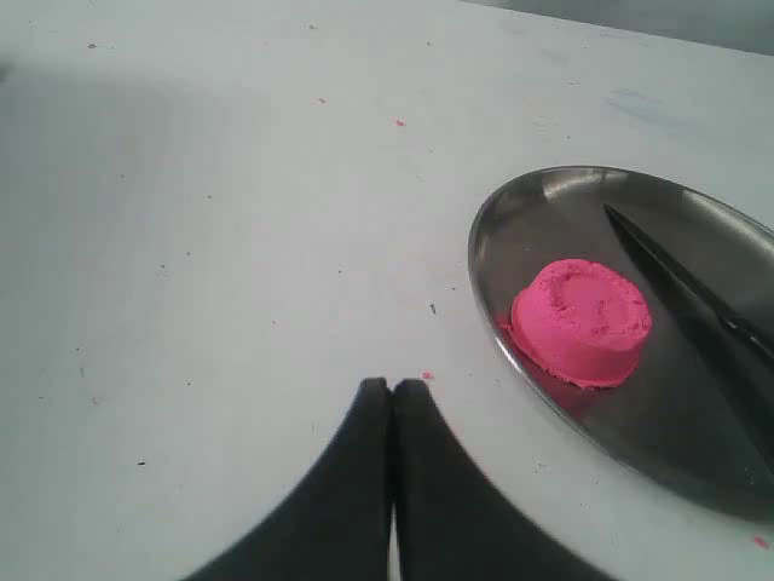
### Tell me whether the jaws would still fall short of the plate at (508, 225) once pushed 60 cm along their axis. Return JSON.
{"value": false}

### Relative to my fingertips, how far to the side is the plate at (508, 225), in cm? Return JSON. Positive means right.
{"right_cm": 7.9}

